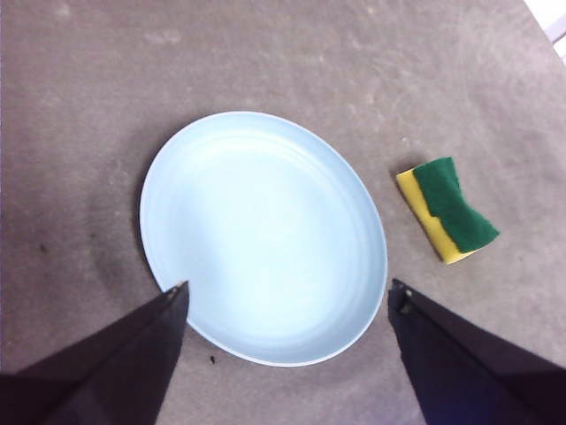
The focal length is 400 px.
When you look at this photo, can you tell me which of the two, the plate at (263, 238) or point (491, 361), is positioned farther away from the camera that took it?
the plate at (263, 238)
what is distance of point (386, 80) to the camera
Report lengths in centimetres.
51.2 centimetres
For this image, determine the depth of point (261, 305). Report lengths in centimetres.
29.5 centimetres
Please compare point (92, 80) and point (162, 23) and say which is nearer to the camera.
point (92, 80)
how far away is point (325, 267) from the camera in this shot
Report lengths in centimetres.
33.5 centimetres
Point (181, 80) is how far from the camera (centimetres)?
35.3 centimetres
